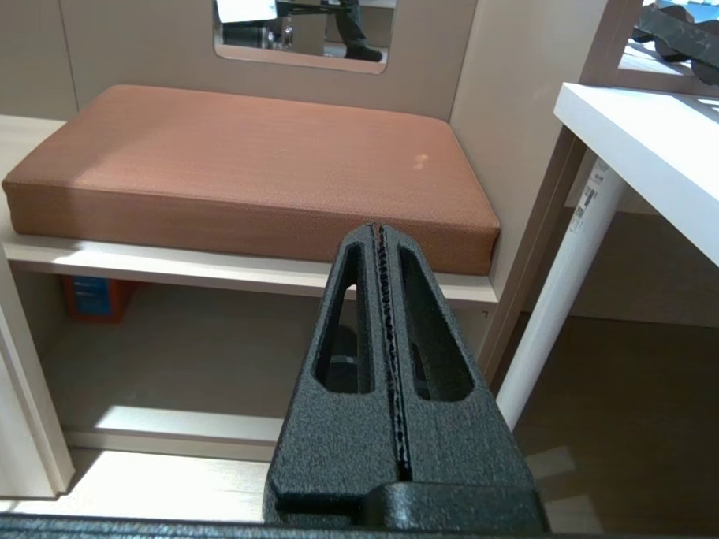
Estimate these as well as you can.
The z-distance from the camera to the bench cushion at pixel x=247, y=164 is 29.4 inches.
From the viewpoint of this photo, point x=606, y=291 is 53.5 inches away.
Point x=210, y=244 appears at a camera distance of 27.7 inches.
